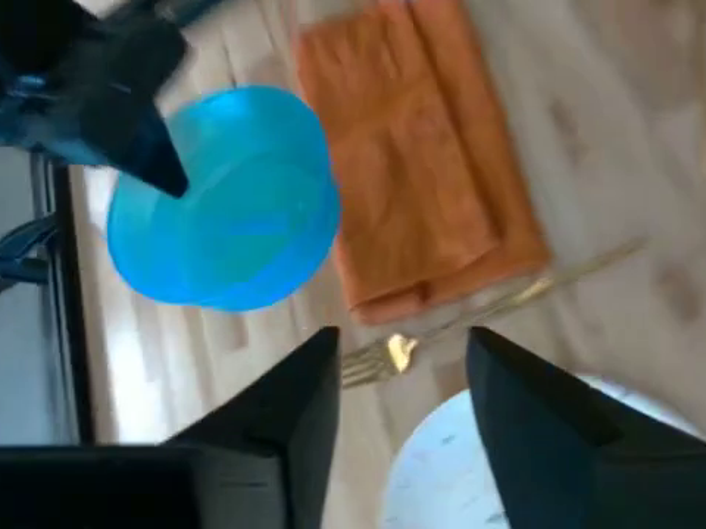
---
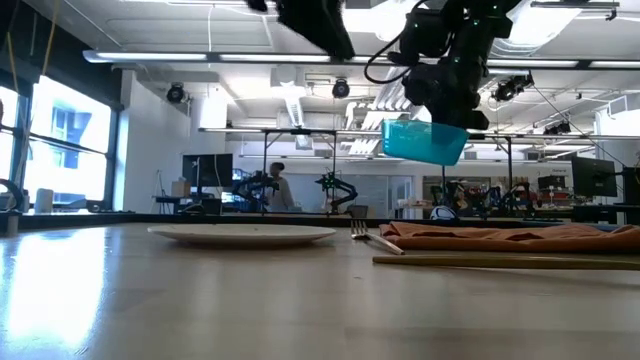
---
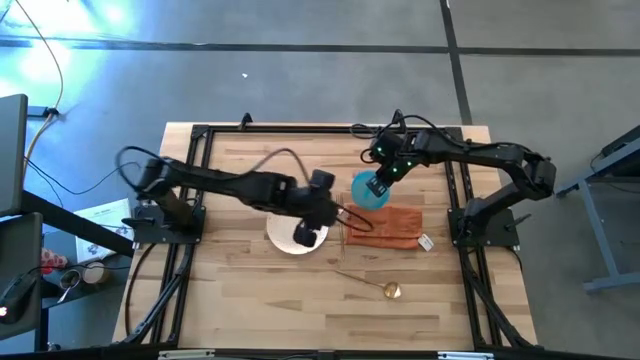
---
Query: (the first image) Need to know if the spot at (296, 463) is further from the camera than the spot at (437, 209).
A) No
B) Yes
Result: A) No
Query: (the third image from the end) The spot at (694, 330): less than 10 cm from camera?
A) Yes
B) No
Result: B) No
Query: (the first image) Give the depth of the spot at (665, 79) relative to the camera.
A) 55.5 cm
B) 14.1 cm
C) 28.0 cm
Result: C) 28.0 cm
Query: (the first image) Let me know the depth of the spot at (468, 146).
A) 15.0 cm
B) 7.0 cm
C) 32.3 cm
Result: C) 32.3 cm
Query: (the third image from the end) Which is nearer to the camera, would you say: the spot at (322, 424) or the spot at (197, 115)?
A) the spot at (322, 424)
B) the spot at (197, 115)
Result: A) the spot at (322, 424)
